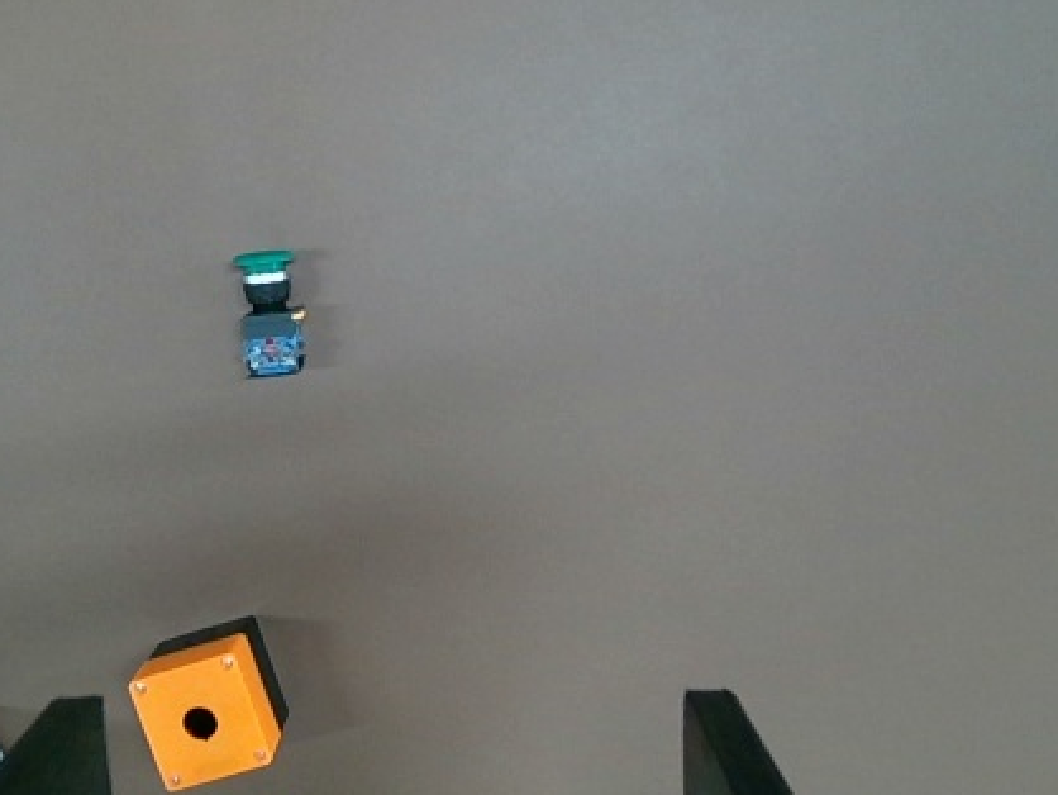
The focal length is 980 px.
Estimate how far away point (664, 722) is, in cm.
67.5
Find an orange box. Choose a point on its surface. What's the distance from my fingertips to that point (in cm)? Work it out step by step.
Where the fingertips would meet: at (397, 710), depth ≈ 16.4 cm
Orange box: at (206, 692), depth ≈ 61.4 cm
Forward = object depth - fingertip depth = 61.4 - 16.4 = 45.0 cm
Right of the fingertips ≈ -15.0 cm
Down from the fingertips ≈ 15.3 cm
Distance = √(forward² + right² + down²) = √(45.0² + (-15.0)² + 15.3²) = 49.8 cm
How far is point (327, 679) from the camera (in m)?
0.68
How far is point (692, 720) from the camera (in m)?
0.14
